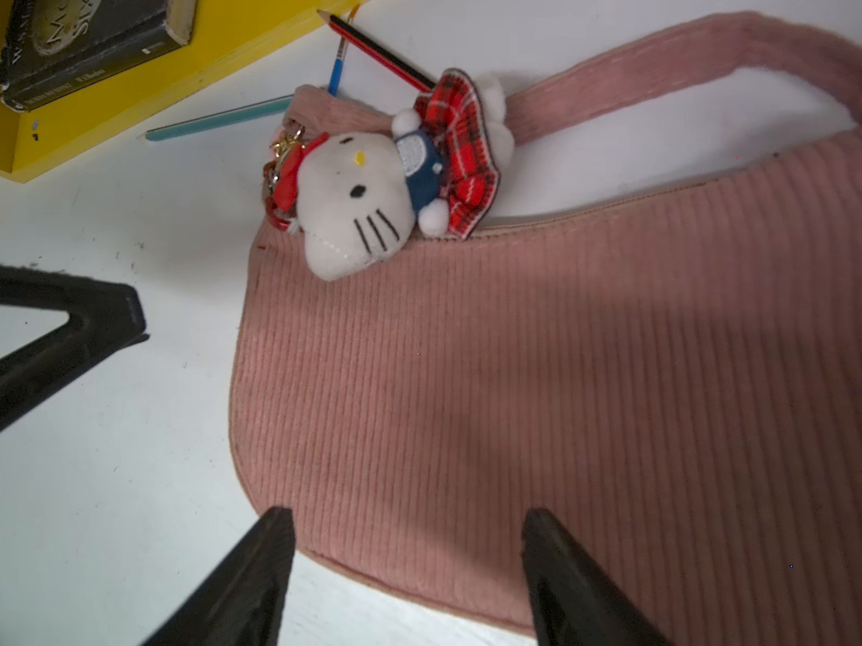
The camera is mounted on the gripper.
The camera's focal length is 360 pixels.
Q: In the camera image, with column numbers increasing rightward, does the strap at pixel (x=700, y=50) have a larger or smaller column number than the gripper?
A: larger
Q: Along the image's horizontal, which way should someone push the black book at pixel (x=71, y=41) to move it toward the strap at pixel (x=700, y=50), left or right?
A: right
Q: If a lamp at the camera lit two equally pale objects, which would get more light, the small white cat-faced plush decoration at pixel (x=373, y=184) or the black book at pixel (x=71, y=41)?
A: the small white cat-faced plush decoration
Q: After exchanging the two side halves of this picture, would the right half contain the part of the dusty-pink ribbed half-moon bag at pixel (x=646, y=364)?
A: no
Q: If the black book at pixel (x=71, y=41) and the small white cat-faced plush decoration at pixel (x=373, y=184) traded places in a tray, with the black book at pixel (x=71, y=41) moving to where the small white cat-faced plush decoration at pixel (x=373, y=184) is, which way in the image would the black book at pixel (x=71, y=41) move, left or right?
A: right
